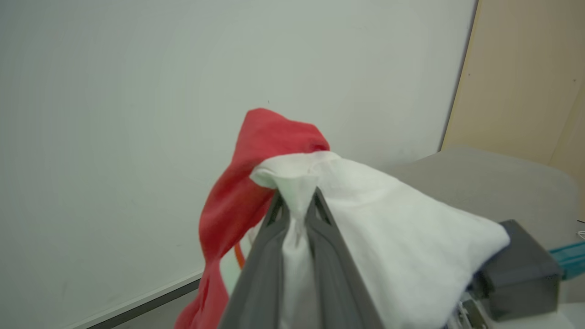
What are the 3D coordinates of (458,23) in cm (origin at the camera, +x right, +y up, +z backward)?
(94.0, 85.3, -119.9)

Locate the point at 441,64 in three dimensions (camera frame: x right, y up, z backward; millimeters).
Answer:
(853, 631, -1235)

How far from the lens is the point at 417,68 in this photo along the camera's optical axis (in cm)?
111.2

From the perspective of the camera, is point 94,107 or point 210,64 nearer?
point 94,107

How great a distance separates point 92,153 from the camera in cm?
48.1

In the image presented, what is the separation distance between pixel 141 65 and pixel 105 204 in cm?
34.0

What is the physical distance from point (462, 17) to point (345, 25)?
95.5 cm

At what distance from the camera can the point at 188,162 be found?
24.16 inches

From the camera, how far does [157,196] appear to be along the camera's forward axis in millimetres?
590

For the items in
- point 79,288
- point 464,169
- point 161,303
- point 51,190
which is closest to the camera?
point 51,190

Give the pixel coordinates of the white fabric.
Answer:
(296,201)

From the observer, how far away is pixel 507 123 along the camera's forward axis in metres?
1.11

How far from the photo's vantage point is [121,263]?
58.5 cm

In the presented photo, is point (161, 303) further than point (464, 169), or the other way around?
point (464, 169)

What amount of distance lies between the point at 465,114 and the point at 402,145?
426 mm

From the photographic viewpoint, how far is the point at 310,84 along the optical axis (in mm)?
769

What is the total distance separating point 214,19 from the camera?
54.0cm

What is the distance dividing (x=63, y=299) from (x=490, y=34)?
77.77 inches
